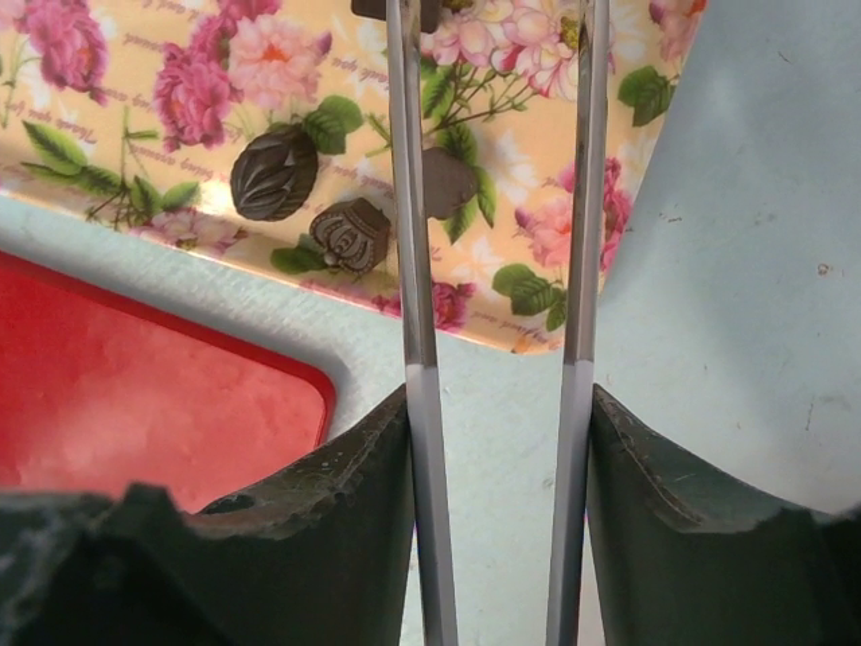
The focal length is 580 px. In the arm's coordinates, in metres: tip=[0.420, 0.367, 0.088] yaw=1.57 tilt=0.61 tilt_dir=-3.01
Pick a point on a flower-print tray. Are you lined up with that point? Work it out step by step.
Flower-print tray: at (102, 100)
Where the gripper would land, going straight down: (518, 319)
Error right in the image ≈ -0.150 m
Error up in the image ≈ 0.081 m
Image right, in the arm's axes = (cos(yaw), sin(yaw)) = (cos(1.57), sin(1.57)) = (0.001, 1.000)
Image up, in the arm's axes = (-sin(yaw), cos(yaw)) = (-1.000, 0.001)
Move = error right × image right + error up × image up = -0.150 × (0.001, 1.000) + 0.081 × (-1.000, 0.001) = (-0.081, -0.150) m
Goal = tip + move = (0.420, 0.367) + (-0.081, -0.150) = (0.339, 0.217) m
Length of the move = √((-0.081)² + (-0.150)²) = 0.170 m
Lined up (within 0.02 m)? 0.170 ≥ 0.02, so no
